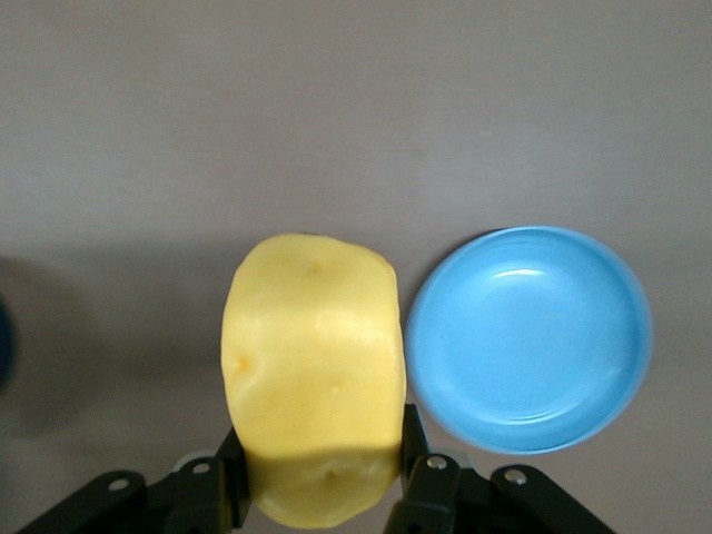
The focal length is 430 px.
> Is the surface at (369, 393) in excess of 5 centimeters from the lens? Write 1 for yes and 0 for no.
1
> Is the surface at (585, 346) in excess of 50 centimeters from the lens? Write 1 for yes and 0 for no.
0
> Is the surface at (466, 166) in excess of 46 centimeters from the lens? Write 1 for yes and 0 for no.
0
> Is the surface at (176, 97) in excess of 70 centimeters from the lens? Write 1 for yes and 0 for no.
0
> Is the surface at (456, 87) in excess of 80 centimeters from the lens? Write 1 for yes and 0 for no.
0
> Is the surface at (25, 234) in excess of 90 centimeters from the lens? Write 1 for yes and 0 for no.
0
